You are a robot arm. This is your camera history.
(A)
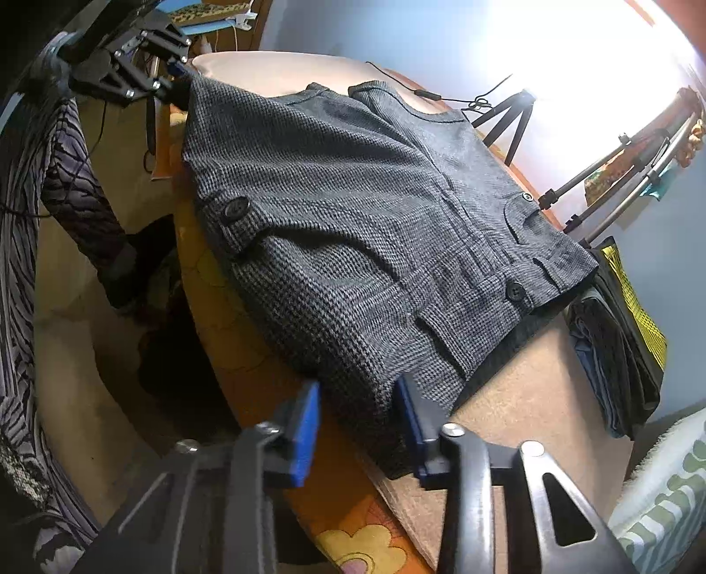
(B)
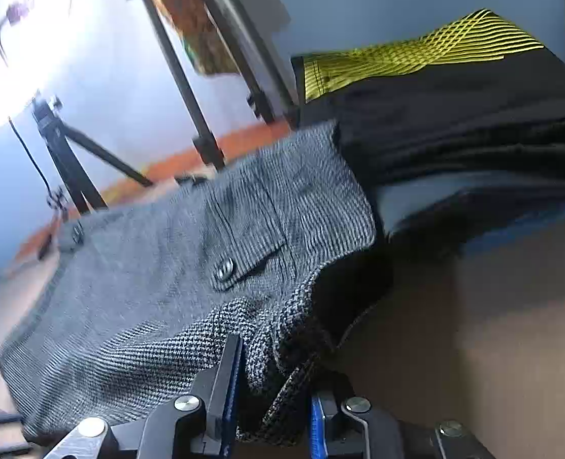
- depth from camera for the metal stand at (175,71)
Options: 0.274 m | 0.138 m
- 0.274 m
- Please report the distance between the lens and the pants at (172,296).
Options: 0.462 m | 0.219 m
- 0.219 m
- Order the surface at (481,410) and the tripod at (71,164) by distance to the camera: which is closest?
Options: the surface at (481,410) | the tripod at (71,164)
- the surface at (481,410)
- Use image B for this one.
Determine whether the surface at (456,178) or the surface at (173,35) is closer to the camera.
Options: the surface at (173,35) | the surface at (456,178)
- the surface at (456,178)
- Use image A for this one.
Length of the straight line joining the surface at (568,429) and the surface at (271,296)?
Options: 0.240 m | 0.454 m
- 0.240 m
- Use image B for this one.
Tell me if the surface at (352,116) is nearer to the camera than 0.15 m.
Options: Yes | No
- No
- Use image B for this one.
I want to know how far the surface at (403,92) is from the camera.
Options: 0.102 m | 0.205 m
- 0.205 m
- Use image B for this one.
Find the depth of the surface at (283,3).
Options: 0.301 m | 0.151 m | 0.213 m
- 0.301 m
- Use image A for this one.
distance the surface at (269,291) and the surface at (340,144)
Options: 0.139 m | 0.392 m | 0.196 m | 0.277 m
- 0.139 m
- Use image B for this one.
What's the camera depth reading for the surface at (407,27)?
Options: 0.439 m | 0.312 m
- 0.312 m
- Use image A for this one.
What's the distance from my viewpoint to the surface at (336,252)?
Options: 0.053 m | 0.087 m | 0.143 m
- 0.143 m
